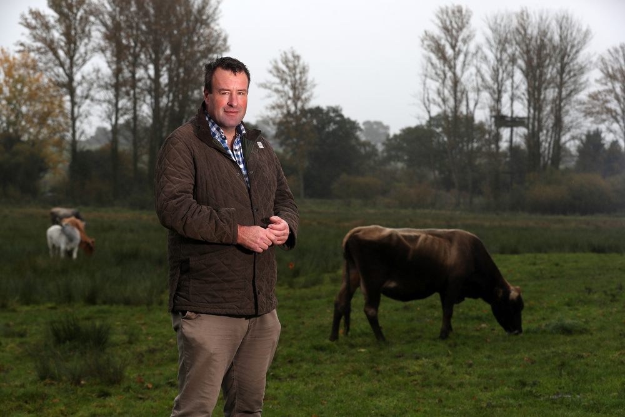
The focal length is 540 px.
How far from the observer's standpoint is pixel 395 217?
2727cm

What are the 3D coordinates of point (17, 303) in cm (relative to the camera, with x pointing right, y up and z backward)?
(-540, -174, -991)

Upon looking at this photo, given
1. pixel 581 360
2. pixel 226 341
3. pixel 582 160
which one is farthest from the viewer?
pixel 582 160

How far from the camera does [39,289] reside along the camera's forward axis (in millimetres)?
10422

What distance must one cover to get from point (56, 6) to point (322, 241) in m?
27.4

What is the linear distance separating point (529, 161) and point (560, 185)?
574 centimetres

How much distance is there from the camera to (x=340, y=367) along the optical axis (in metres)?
6.34

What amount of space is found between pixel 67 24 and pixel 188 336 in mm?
37330

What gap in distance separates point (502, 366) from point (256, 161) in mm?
4635

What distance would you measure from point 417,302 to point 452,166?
31.8 m

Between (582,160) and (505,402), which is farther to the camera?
(582,160)

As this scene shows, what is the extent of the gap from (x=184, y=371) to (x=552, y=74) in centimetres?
4197

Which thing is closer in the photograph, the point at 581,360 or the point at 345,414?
the point at 345,414

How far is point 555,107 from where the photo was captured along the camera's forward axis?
3919 centimetres

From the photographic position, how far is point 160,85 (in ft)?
113

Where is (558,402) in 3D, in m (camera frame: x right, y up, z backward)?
(2.26, -1.79, -4.98)

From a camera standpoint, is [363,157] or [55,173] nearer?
[55,173]

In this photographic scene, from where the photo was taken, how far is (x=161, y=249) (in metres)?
15.2

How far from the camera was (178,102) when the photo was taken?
111 ft

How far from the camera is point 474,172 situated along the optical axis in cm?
4812

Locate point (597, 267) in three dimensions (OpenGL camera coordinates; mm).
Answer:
(6993, -1440, -13281)

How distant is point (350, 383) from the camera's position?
573cm

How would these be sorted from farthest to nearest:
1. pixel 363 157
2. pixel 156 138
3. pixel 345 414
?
pixel 363 157 > pixel 156 138 > pixel 345 414
